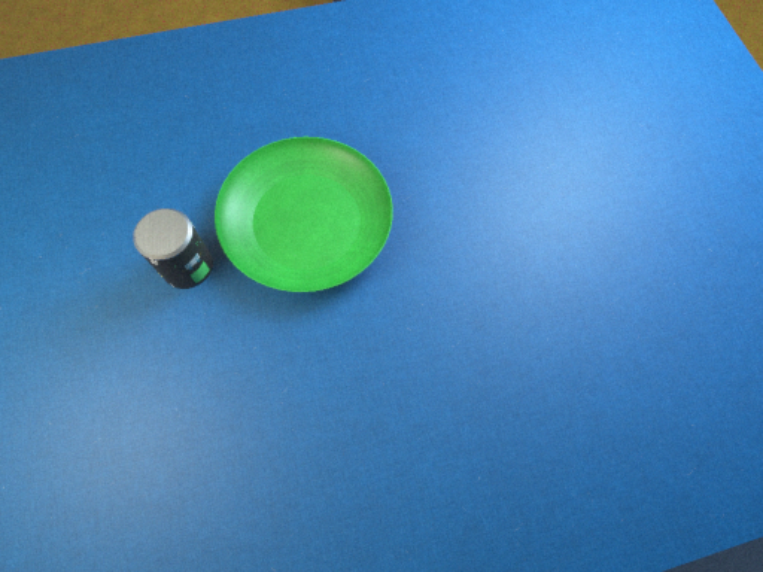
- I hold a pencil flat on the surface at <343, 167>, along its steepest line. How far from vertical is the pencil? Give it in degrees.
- 61 deg
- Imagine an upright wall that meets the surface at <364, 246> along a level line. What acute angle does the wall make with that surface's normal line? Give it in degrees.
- 28 deg
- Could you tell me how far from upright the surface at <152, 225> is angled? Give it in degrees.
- 90 deg
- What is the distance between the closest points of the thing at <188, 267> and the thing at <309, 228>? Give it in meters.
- 0.020 meters
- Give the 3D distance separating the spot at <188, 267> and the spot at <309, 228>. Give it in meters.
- 0.187 meters
